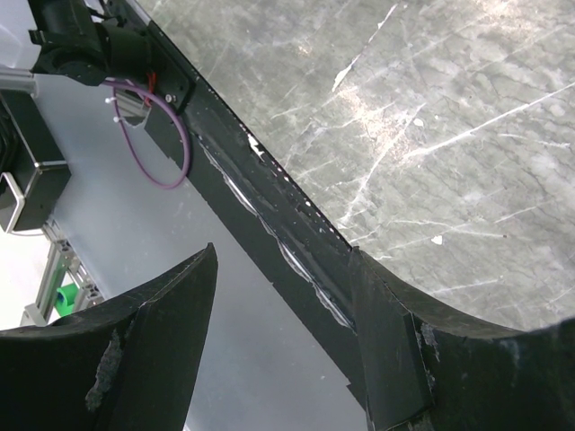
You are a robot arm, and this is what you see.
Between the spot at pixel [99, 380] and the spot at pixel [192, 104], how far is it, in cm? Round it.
about 44 cm
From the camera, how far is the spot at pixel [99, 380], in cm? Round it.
about 6 cm
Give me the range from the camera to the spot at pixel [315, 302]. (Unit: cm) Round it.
about 41 cm
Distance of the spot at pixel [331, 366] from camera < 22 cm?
no
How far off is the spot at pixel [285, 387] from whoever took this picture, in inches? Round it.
about 18 in
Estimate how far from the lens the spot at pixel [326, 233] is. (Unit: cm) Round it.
about 38 cm
